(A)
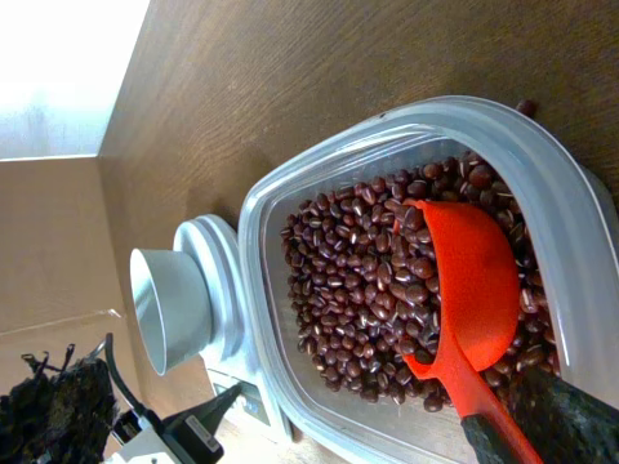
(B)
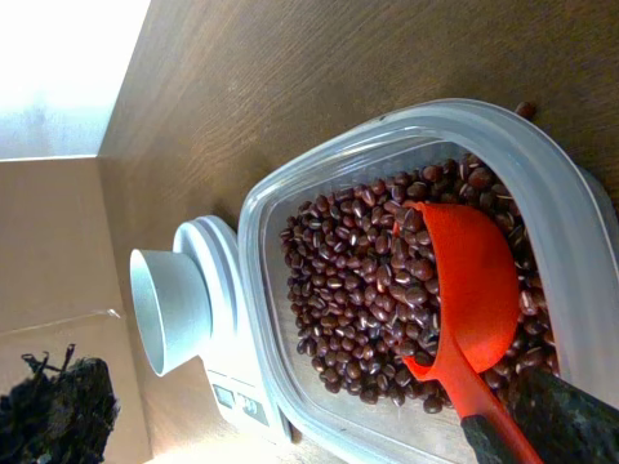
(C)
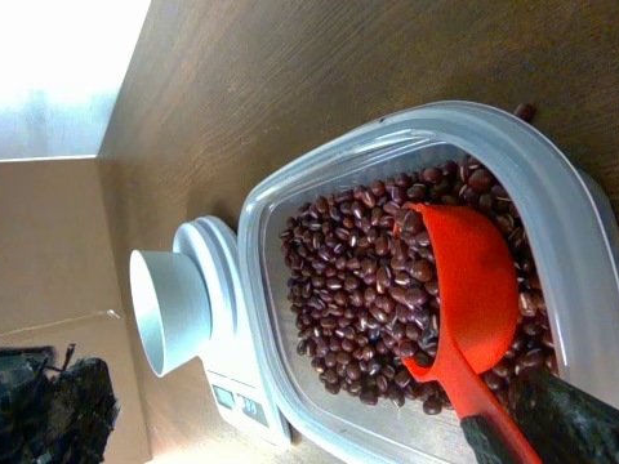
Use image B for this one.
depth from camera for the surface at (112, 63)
about 68.5 centimeters
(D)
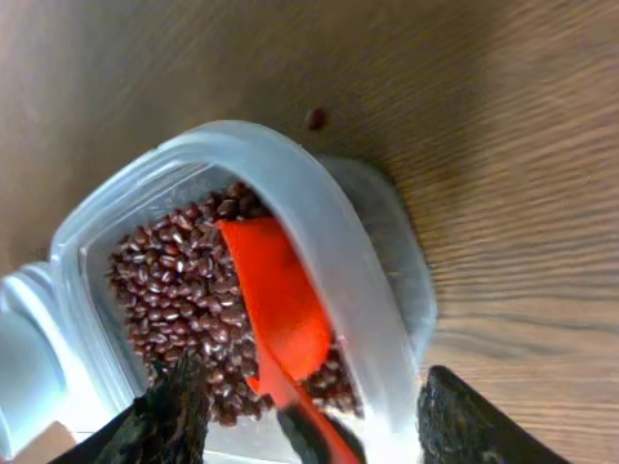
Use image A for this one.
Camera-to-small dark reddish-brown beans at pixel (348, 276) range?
about 18.2 centimeters
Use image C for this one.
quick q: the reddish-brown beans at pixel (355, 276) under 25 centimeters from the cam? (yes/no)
yes
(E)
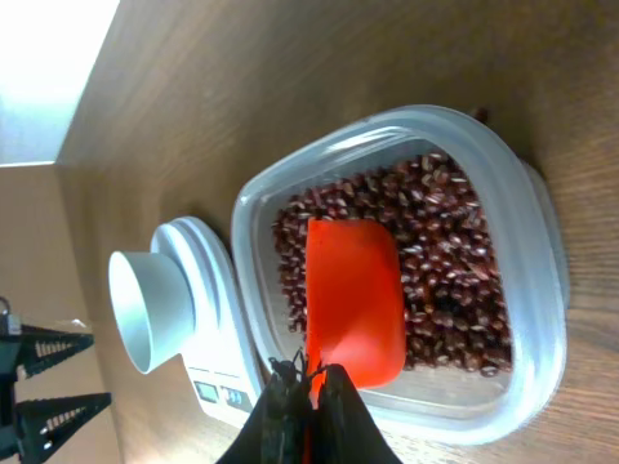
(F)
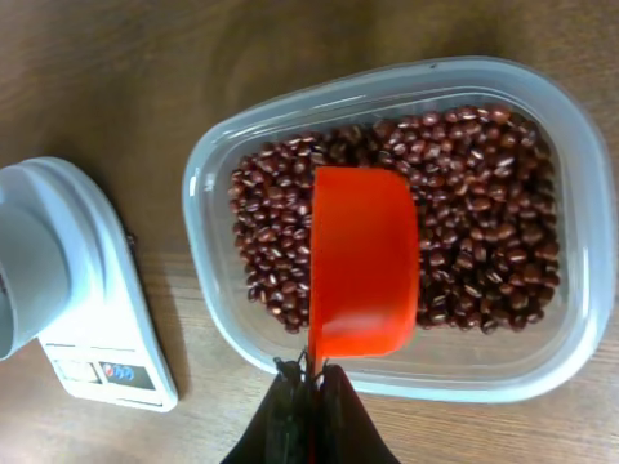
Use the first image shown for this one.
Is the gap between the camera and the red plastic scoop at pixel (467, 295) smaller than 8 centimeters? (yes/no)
no
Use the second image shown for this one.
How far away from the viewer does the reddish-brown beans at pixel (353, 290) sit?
about 18.2 centimeters
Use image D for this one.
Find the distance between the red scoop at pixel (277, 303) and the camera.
about 12.2 centimeters
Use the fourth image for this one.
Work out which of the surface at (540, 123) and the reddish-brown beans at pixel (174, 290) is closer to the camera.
the surface at (540, 123)
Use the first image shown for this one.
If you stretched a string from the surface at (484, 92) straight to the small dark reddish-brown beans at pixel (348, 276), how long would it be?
about 9.5 centimeters
